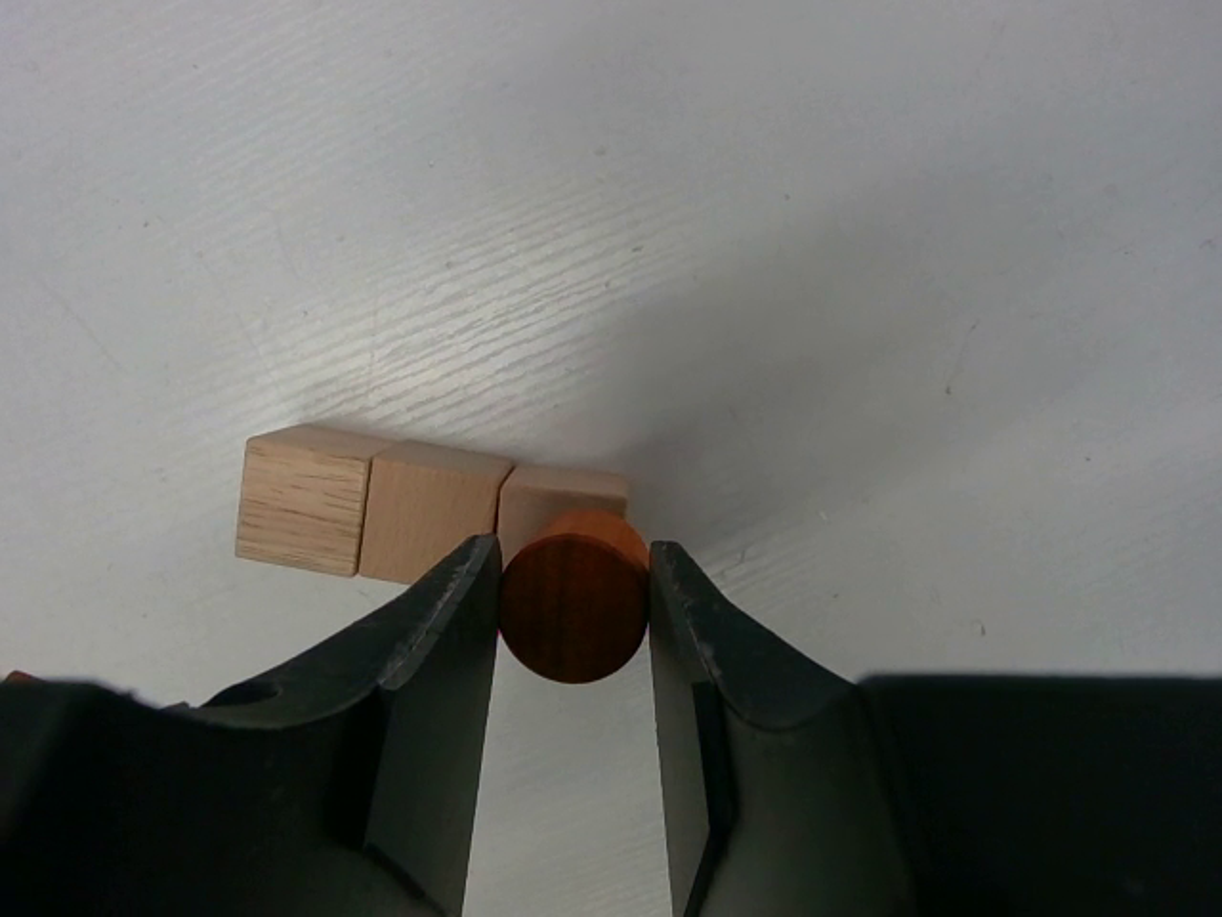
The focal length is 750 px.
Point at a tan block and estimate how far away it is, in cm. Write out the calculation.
Location: (308, 472)
Edges: (243, 484), (363, 507)
Size in the image = √((363 − 243)² + (507 − 484)²) = 122 px
Real size ≈ 2.9 cm
Depth = focal length × real size / size in the image = 750 × 2.9 / 122 = 17.8 cm
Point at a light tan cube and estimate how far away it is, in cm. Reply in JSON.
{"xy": [537, 491], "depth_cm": 17.2}
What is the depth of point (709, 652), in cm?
8.8
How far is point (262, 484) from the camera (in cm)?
17.4
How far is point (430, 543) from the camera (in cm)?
17.5
